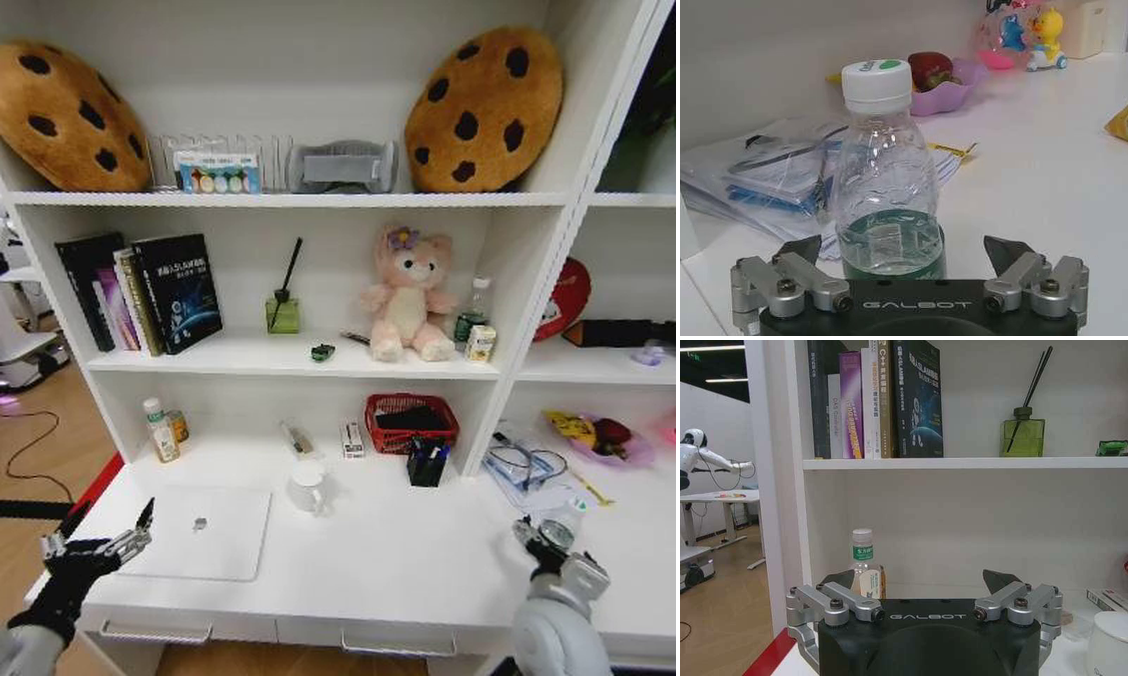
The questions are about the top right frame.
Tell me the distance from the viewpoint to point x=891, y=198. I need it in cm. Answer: 18.9
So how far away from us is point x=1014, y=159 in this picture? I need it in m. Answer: 0.473
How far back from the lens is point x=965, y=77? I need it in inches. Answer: 27.5
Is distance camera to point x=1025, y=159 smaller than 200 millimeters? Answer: no
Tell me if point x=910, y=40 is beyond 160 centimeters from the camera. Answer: no
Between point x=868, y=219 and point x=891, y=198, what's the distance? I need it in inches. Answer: 0.6
